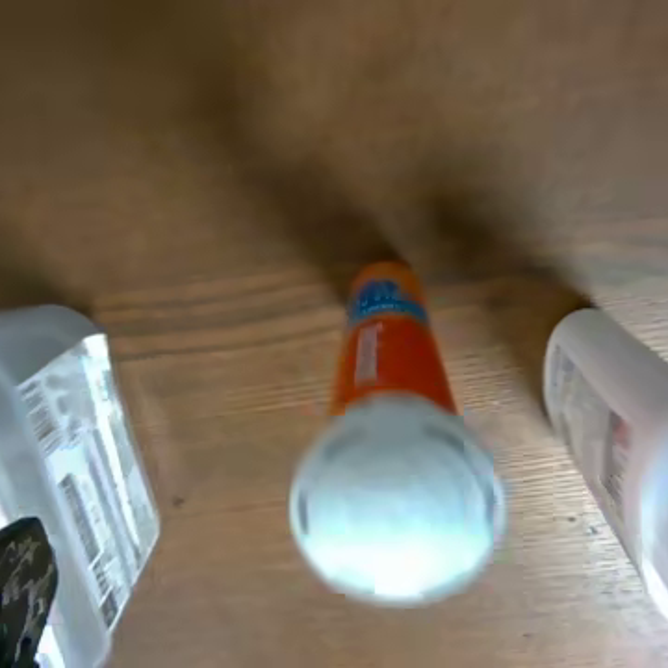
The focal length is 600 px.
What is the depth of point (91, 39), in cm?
20.7
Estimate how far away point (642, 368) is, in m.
0.165
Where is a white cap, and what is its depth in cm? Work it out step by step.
Pixel: (396, 501)
Edge pixels: (334, 423), (458, 589)
Span in the image = √((458 − 334)² + (589 − 423)²) = 207 px
True span ≈ 3.7 cm
Depth = focal length × true span / span in the image = 600 × 3.7 / 207 = 10.7 cm
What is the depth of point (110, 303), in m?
0.235
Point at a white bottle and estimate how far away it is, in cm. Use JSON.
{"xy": [665, 453], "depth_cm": 13.8}
